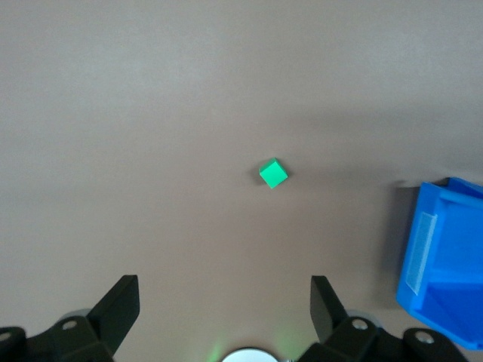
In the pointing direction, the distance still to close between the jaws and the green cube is 0.335 m.
